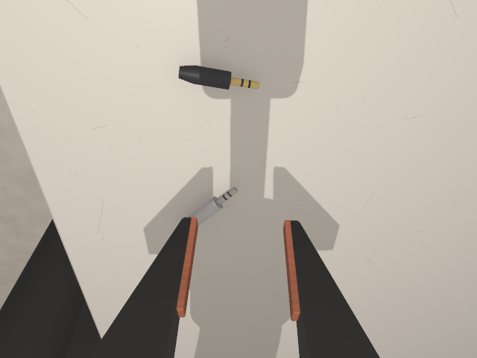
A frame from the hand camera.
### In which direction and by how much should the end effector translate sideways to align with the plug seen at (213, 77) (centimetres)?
Left by 1.4 centimetres

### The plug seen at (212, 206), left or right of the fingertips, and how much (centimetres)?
Left by 1.7 centimetres

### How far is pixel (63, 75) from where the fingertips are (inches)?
4.2 inches

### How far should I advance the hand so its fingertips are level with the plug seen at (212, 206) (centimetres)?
5.0 centimetres

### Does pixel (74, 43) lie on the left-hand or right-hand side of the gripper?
Left

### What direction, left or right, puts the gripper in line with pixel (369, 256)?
Right

